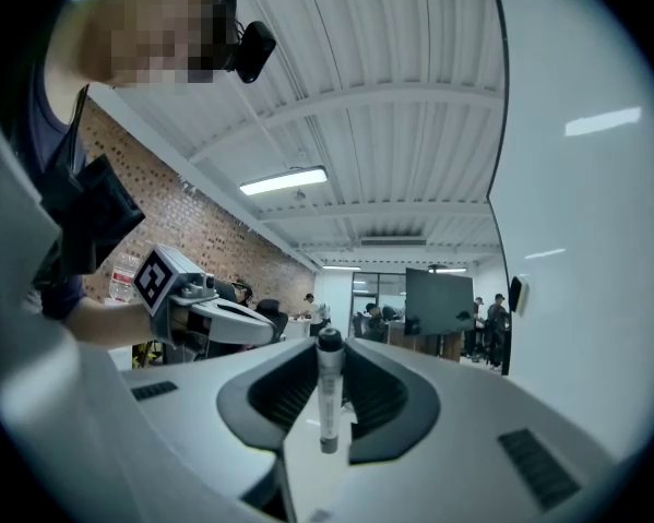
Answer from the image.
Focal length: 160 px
Estimate the true distance between the spot at 472,203 and the spot at 312,264. (Unit: metres) Roughly is fine. Answer in JSON.
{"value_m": 4.3}
Work out how far the spot at 324,193 is from the camera's viewpoint. (Unit: metres) Roughly is fine. Answer in JSON.
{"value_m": 2.6}
How do the spot at 476,227 and the spot at 361,269 compare, which is closer to the camera? Answer in JSON.
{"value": "spot at 476,227"}
depth from camera for the spot at 312,264
(Unit: metres) Roughly is fine. Answer in JSON.
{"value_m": 5.1}
Report the depth value at the spot at 467,281. (Unit: metres) Roughly is fine. Answer in JSON.
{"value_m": 1.8}
In terms of distance to the camera, which is greater: the spot at 288,310 or the spot at 472,203? Answer in JSON.
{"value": "spot at 288,310"}
Can you estimate how far the spot at 476,227 is from the spot at 324,193? (Unit: metres) Roughly is fine. Answer in JSON.
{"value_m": 3.3}
Estimate the real-world distance between the spot at 467,281 and the spot at 288,310. (Unit: metres) Roughly is fine. Answer in JSON.
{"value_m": 4.1}
